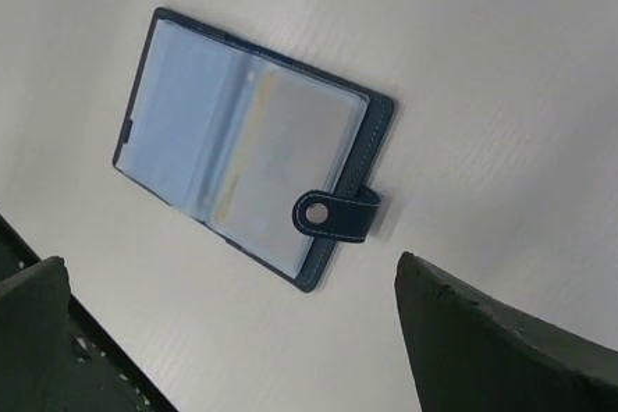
Side to side, the width of the card holder at pixel x=240, y=134 is about 100 mm.
The distance between the lens and the card holder at pixel x=240, y=134 is 290 mm.
